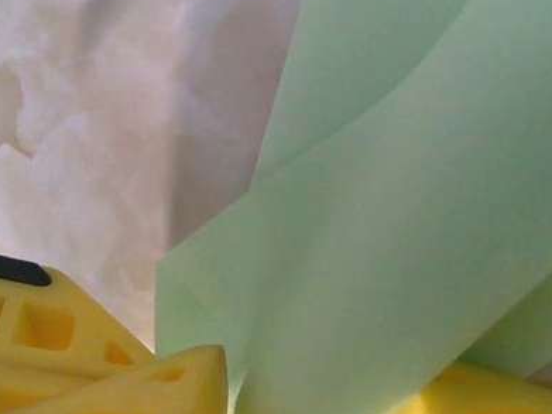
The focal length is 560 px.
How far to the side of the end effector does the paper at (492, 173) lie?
Roughly 0.024 m to the right for the paper at (492, 173).
